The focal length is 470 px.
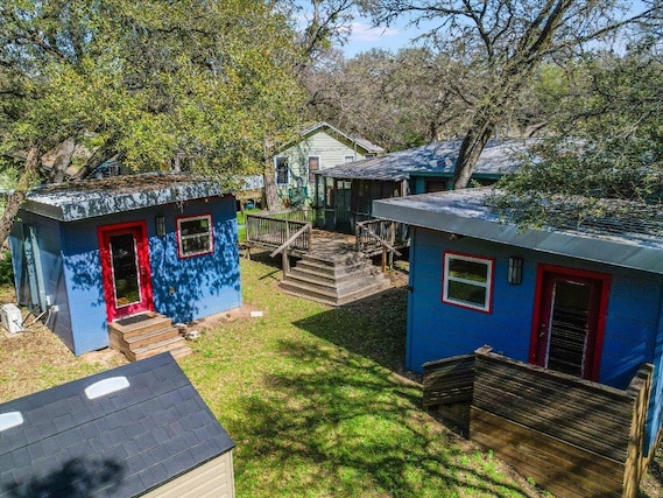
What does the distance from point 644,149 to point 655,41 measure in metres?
2.36

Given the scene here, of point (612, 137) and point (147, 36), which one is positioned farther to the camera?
point (147, 36)

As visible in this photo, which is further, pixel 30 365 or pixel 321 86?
pixel 321 86

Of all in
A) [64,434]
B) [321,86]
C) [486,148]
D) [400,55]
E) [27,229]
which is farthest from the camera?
[321,86]

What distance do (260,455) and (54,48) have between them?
449 inches

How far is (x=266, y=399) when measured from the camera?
7961mm

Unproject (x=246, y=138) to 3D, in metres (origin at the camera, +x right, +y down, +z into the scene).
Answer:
(-1.83, -2.37, 10.07)

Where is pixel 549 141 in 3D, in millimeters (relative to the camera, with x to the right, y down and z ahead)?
(3355, -1652, 7335)

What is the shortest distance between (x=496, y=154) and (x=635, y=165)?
1034 cm

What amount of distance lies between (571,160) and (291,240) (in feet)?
30.5

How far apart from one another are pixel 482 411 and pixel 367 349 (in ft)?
12.2

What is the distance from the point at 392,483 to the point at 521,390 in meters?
2.04

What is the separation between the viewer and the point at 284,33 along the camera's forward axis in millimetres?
15303

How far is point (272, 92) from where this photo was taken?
1084cm

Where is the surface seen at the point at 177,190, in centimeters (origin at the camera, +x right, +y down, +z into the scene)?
(-326, -123, 991)

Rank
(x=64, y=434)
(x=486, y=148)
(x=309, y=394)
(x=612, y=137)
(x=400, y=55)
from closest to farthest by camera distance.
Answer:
1. (x=64, y=434)
2. (x=612, y=137)
3. (x=309, y=394)
4. (x=400, y=55)
5. (x=486, y=148)

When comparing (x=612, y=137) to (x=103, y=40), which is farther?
(x=103, y=40)

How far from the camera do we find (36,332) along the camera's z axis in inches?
405

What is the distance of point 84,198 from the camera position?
28.4 feet

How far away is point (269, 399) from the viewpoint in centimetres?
796

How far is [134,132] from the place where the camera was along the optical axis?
9.24 m

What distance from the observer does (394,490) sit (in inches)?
232

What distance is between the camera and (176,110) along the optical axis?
1034 cm
